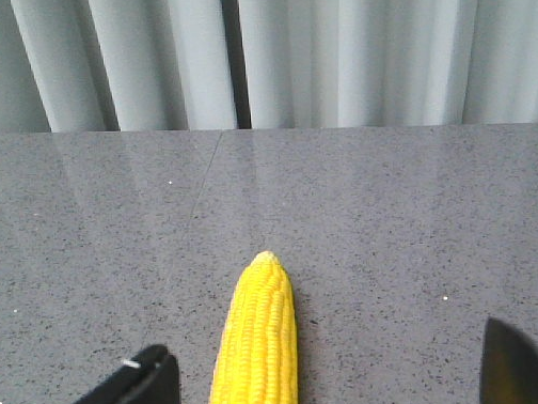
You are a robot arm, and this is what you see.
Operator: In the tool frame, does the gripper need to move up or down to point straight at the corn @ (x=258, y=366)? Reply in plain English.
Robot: Move the gripper down.
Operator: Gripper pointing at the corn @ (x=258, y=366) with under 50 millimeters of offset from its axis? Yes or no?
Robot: no
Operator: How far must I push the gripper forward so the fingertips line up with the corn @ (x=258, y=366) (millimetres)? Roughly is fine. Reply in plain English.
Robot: That'd be 158 millimeters.
